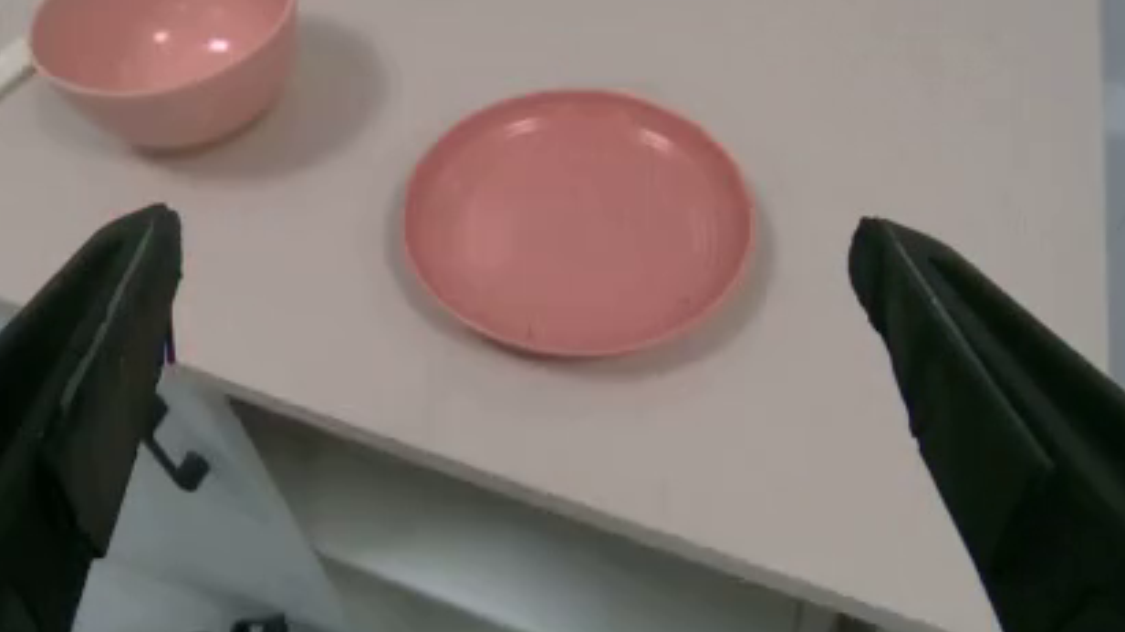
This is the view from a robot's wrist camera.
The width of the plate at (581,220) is 6.7 inches.
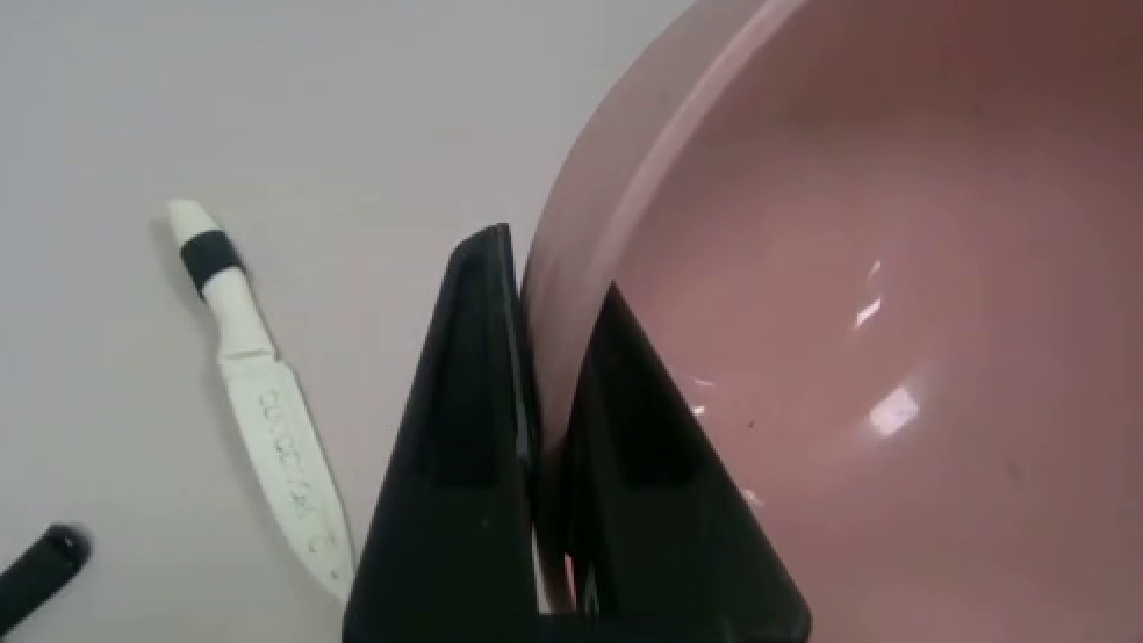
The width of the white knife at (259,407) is 1.1 inches.
